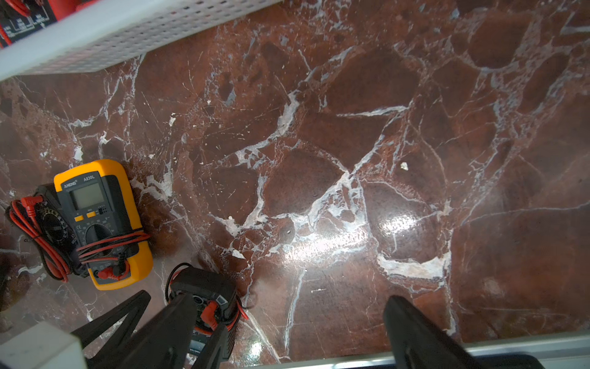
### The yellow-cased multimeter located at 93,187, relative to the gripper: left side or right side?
Left.

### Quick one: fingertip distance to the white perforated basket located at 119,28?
158 mm.

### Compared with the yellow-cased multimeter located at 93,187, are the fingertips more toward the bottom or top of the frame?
Bottom.

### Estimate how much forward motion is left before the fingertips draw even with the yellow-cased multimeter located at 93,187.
147 mm.

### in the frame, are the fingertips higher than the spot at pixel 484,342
Yes.

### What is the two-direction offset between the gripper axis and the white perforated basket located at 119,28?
Left by 91 mm / up by 108 mm.

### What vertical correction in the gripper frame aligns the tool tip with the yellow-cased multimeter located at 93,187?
Down by 21 mm.

